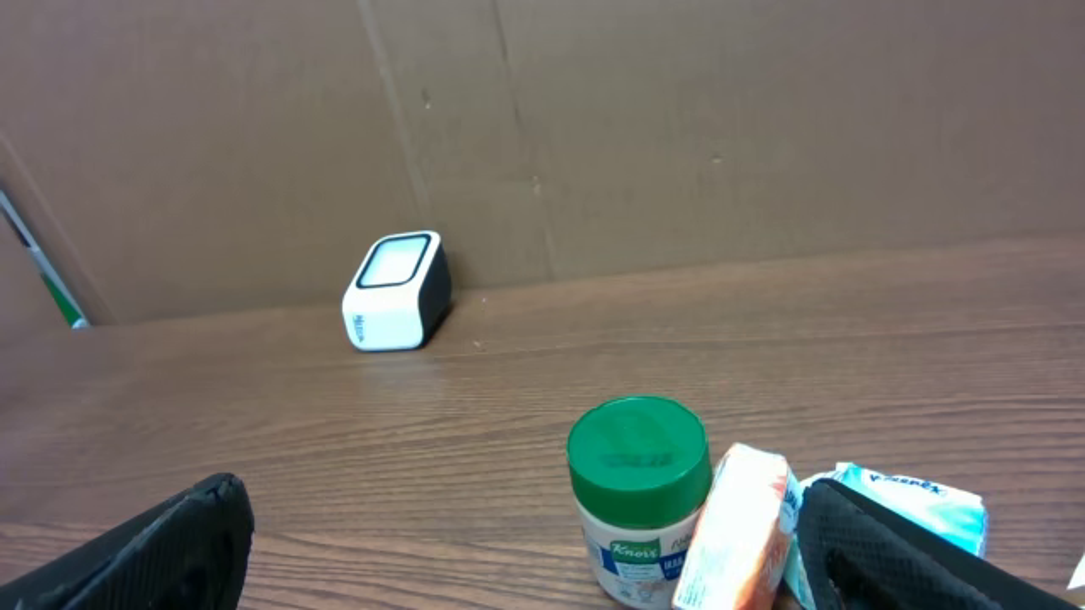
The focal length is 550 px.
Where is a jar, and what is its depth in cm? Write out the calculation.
Pixel: (638, 439)
Endpoints: (578, 512), (706, 493)
Span in the image = √((706 - 578)² + (512 - 493)²) = 129 px
Physical span ≈ 5.7 cm
Distance from the camera = focal length · physical span / span in the image = 550 · 5.7 / 129 = 24.3 cm
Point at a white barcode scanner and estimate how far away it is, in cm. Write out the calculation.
Pixel: (397, 299)
Endpoints: (344, 296), (451, 286)
Span in the image = √((451 - 344)² + (296 - 286)²) = 107 px
Physical span ≈ 11.4 cm
Distance from the camera = focal length · physical span / span in the image = 550 · 11.4 / 107 = 58.6 cm
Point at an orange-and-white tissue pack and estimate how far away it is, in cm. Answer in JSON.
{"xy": [743, 532], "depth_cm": 22.4}
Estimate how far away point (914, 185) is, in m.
0.52
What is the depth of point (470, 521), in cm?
34.1
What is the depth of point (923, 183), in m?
0.52
